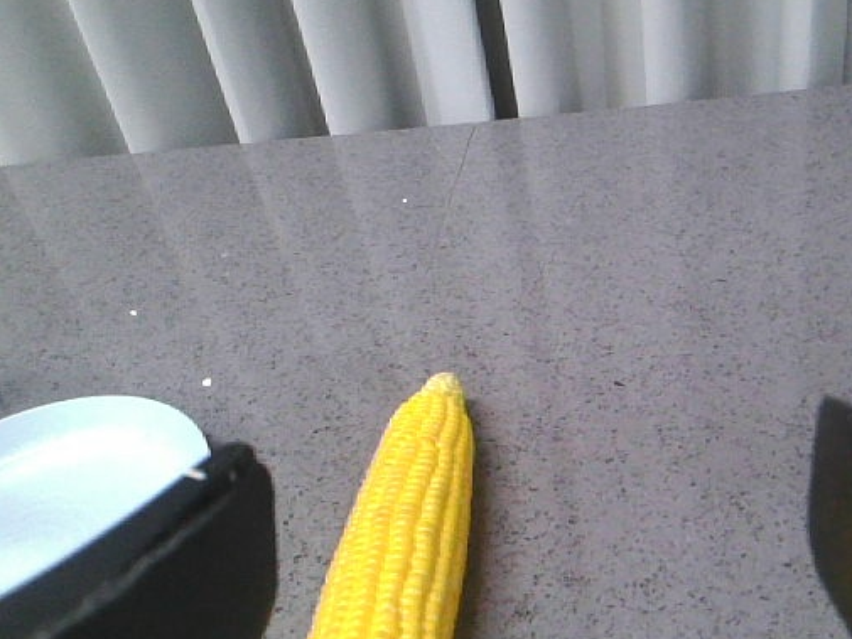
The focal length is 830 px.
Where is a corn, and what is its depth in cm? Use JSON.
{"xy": [380, 634], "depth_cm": 27.1}
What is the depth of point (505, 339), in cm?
47.0
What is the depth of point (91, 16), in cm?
71.0
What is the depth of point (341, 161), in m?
0.704
